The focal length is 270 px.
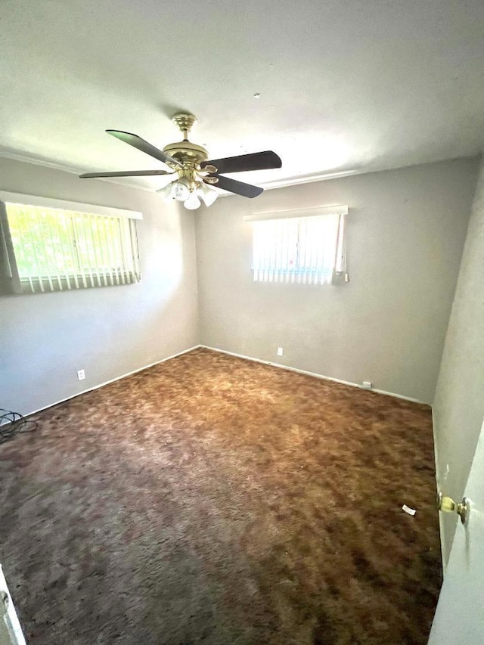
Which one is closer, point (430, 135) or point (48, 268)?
point (430, 135)

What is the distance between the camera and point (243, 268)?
383 cm

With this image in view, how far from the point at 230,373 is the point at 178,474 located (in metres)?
1.75

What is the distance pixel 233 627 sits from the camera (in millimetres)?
1147

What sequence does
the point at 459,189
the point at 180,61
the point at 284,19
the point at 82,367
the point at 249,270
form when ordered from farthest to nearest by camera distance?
the point at 249,270 → the point at 82,367 → the point at 459,189 → the point at 180,61 → the point at 284,19

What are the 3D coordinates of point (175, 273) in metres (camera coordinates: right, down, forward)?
(-0.98, -0.72, 4.00)

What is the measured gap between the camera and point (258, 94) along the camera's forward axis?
1448 mm

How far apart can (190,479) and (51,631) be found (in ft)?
3.01

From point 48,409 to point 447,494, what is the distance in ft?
11.2

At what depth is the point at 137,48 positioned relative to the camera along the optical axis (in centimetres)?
113

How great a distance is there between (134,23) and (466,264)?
2590 millimetres

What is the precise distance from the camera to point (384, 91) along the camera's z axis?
1.40 m

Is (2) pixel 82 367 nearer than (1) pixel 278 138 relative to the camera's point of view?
No

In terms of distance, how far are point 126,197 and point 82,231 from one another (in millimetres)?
719

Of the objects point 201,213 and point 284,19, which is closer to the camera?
point 284,19

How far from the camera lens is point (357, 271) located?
2977mm

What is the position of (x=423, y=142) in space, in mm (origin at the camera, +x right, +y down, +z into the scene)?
(1346, -1337, 2025)

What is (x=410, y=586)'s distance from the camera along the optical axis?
4.24ft

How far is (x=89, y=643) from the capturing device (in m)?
1.10

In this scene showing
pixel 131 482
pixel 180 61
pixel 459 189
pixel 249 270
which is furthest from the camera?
pixel 249 270

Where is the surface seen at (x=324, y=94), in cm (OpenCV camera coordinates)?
(43, -121, 144)

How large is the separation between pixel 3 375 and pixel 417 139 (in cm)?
391

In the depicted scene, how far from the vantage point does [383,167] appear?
2621mm
